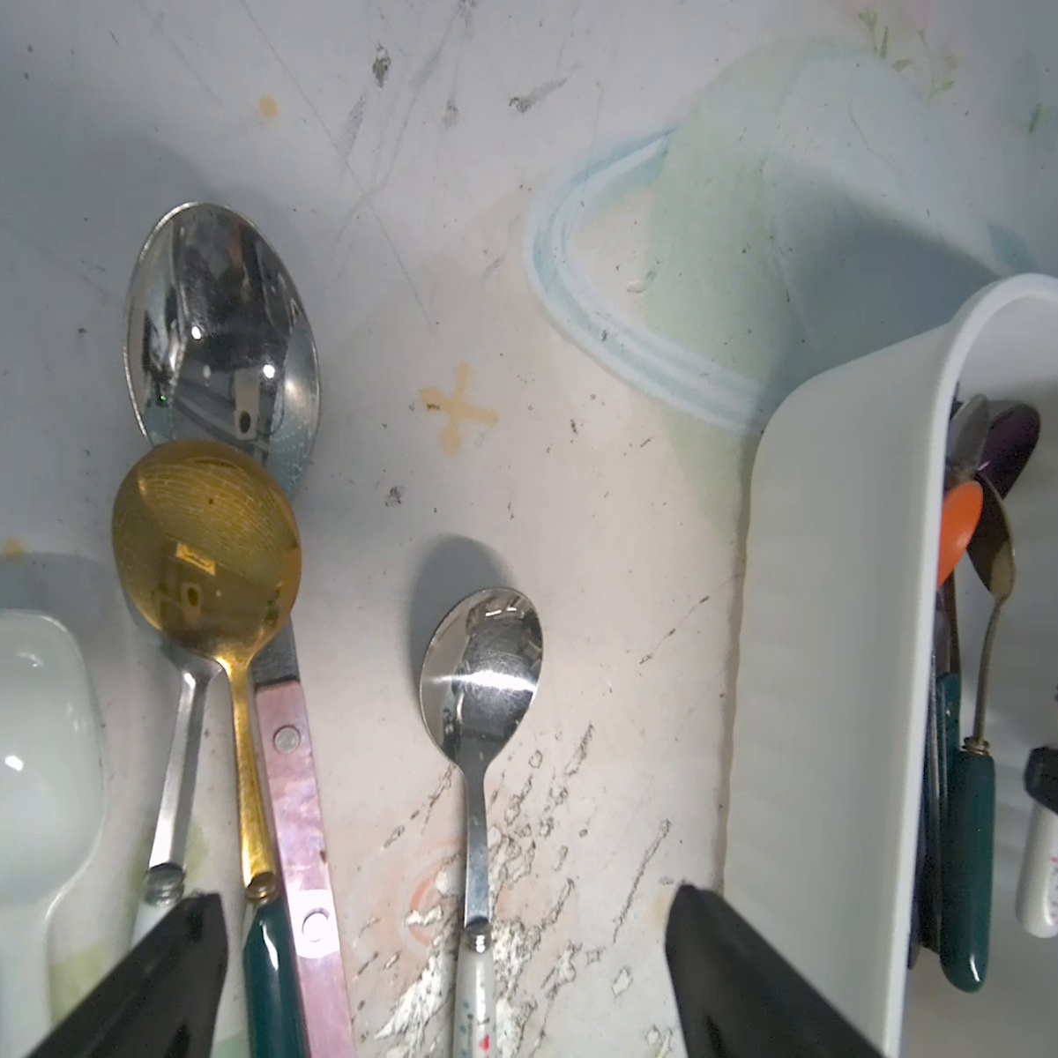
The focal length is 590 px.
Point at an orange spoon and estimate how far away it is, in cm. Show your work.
Position in the image: (961, 509)
Edges: (950, 575), (966, 480)
Size in pixels = sqrt((966 - 950)^2 + (575 - 480)^2) = 96 px
Physical size: about 3.2 cm
Distance = focal length * physical size / size in pixels = 590 * 3.2 / 96 = 19.7 cm
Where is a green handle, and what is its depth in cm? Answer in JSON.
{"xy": [967, 872], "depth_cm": 22.5}
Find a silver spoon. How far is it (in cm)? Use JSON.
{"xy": [479, 674], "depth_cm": 15.1}
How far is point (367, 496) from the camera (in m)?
0.16
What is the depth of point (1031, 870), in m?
0.19
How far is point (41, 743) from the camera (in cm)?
12.3
